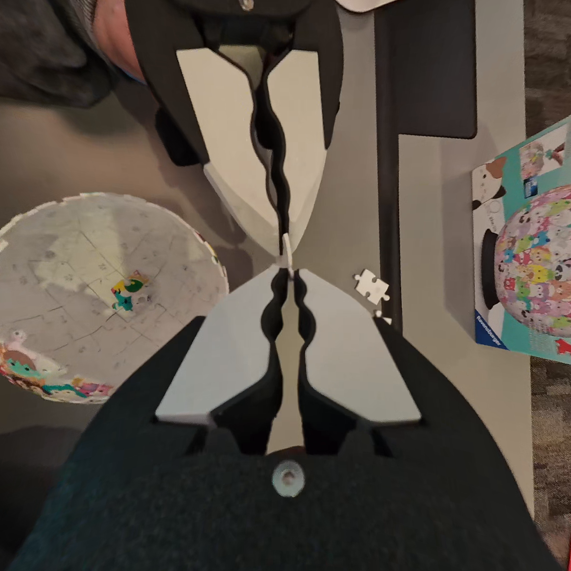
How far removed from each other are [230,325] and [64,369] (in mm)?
89

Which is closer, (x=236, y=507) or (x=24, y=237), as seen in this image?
(x=236, y=507)

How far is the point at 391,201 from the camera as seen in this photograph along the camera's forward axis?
281 millimetres

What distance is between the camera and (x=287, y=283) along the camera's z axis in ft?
0.403

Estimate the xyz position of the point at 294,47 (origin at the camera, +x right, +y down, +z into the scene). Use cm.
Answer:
(0.4, -10.6, 12.3)

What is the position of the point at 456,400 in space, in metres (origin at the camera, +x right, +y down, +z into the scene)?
(0.043, 0.029, 0.066)

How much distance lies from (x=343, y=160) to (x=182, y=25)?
0.196 m

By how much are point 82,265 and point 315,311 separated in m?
0.200

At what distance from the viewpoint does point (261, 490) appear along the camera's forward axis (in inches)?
1.83

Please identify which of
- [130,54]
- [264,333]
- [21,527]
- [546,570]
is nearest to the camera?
[546,570]

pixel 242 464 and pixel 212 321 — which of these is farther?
pixel 212 321

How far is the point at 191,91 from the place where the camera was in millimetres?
113

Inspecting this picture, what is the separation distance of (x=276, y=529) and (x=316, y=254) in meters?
0.240

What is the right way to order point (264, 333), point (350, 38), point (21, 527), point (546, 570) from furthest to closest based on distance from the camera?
point (350, 38), point (21, 527), point (264, 333), point (546, 570)

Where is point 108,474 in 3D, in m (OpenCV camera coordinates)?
(-0.035, 0.037, 0.052)

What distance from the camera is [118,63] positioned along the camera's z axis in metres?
0.176

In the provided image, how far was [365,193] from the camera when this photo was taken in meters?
0.278

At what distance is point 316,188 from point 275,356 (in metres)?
0.097

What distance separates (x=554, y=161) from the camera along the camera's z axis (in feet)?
0.698

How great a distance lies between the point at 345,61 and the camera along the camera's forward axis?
0.914 ft

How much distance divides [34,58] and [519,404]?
0.554 meters

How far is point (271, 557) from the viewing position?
0.128ft
